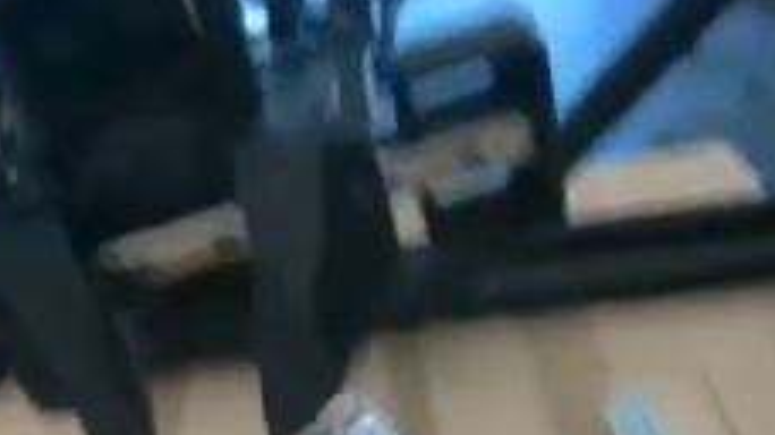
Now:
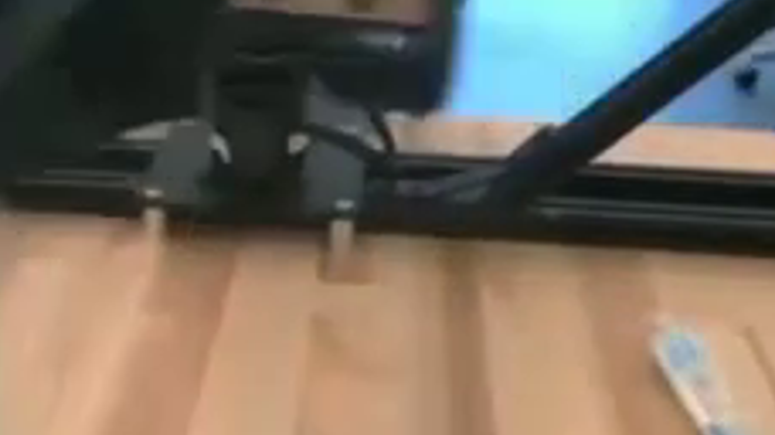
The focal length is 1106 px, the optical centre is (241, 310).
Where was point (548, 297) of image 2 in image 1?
[499, 382]
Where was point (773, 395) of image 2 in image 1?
out of view
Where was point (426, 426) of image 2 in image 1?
out of view
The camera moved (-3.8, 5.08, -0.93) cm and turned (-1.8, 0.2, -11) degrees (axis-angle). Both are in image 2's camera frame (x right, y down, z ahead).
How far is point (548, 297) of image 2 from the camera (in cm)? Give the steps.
Same point in image 1: (499, 382)
Lens distortion: small
Without the rotation = (499, 382) rotated by (1.8, -0.2, 11) degrees = (479, 395)
Parallax in y = 395 − 297 = 98 px
Pixels from centre = 395 − 310 = 85 px
Depth = (focal length × move down − pixels from centre × move ahead) ÷ parallax = (1106 × 5.08 − 85 × (-0.93)) ÷ 98 = (5618.48 − (-79.05)) ÷ 98 = 5697.53 ÷ 98 = 58.1 cm
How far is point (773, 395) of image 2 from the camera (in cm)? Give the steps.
Same point in image 1: out of view, so can't triangulate
Depth by eye ≈ 50.1 cm
